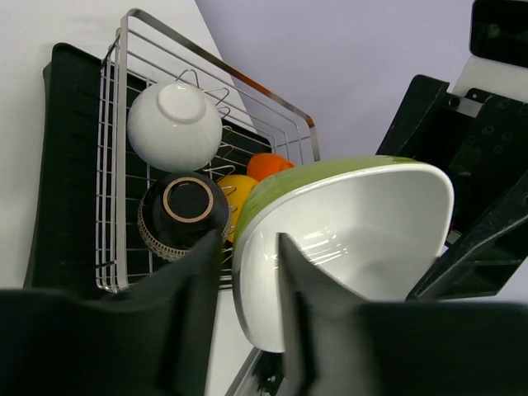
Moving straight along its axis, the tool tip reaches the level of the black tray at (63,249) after 8.8 cm.
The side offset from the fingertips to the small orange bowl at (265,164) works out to 0.6 cm to the right.
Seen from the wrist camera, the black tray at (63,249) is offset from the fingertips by 20.3 cm to the left.
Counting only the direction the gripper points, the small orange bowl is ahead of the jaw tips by 33.0 cm.
